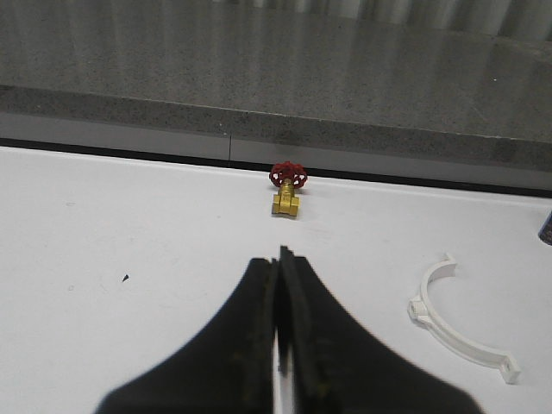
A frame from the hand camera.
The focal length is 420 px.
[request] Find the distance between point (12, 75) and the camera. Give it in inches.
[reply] 23.6
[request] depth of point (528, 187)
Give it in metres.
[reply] 0.644
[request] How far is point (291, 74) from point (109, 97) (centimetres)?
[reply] 29.8
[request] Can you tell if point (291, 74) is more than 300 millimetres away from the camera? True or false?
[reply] True.
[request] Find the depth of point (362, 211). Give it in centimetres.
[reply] 58.3
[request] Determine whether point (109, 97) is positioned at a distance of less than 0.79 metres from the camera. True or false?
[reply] True.
